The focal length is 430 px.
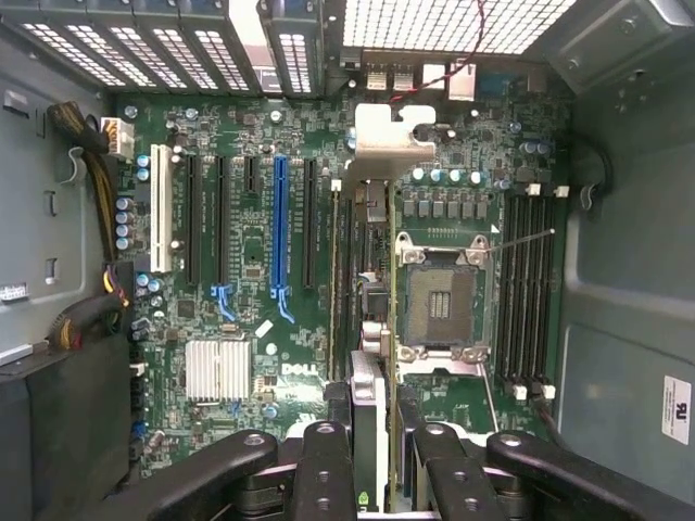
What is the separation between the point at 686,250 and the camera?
0.683 feet

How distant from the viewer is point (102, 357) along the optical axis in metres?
0.251

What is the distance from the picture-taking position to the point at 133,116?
293 mm

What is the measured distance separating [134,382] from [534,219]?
0.307 m

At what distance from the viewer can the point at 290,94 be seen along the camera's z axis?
0.291 m

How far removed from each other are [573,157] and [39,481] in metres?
0.371

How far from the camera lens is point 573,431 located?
29.7 centimetres

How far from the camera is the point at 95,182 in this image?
0.910 feet

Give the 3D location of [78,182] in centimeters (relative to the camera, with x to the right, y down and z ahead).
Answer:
(-16.6, -5.2, 26.3)

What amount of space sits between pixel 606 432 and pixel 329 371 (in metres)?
0.180

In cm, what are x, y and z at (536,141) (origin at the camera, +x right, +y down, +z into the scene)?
(13.7, -8.9, 30.5)

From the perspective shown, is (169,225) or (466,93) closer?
(466,93)

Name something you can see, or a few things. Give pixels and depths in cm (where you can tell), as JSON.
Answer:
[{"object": "gpu", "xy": [367, 272]}, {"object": "CPU socket", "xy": [440, 302], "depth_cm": 30.9}, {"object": "motherboard", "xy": [250, 233], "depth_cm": 30.2}]

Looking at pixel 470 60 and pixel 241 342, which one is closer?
pixel 470 60

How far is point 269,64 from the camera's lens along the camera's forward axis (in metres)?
0.242

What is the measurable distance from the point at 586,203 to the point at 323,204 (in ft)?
0.593

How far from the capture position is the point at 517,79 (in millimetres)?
291

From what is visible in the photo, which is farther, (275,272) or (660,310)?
(275,272)
